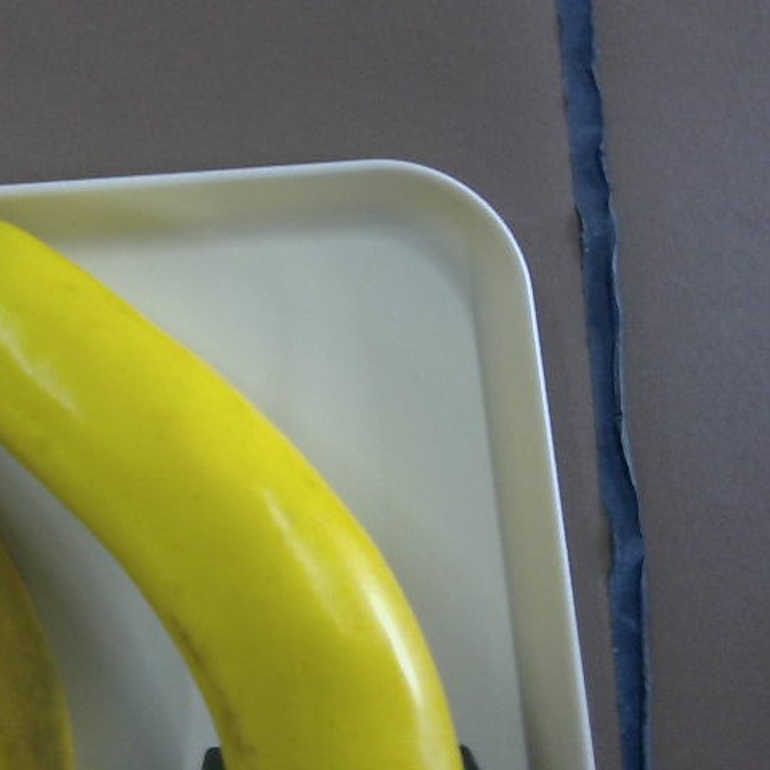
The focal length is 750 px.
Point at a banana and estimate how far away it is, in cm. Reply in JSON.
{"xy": [291, 621], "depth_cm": 11.5}
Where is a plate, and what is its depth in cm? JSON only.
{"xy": [358, 292], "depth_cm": 18.3}
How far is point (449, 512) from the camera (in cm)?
17.8
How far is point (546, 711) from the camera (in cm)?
17.1
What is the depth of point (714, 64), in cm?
19.7
